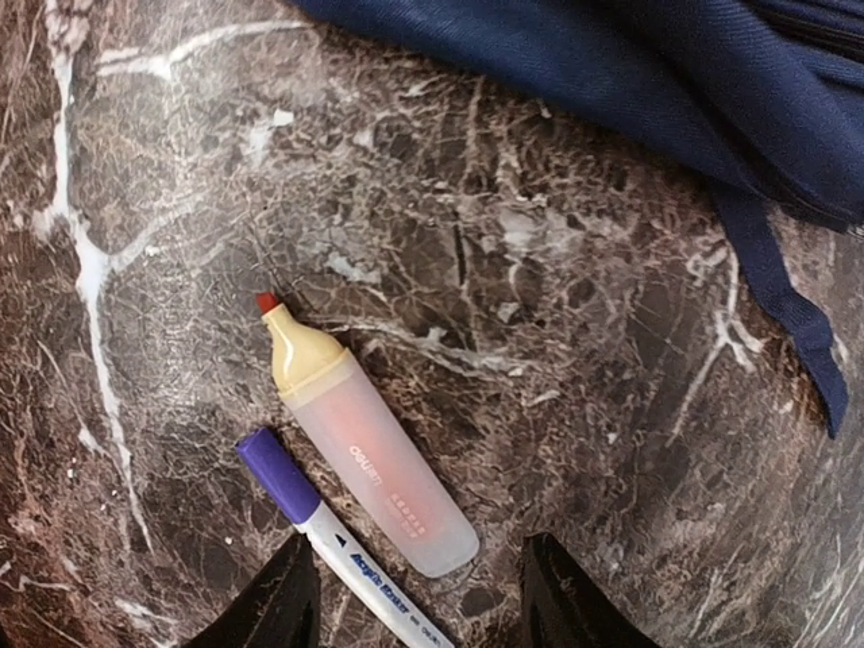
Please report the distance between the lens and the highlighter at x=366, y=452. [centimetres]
12.3 cm, roughly.
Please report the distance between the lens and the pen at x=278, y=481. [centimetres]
12.6 cm, roughly.
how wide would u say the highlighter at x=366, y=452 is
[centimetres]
Just about 2.2 cm.
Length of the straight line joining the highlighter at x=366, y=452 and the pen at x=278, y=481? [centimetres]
It comes to 2.9 cm.
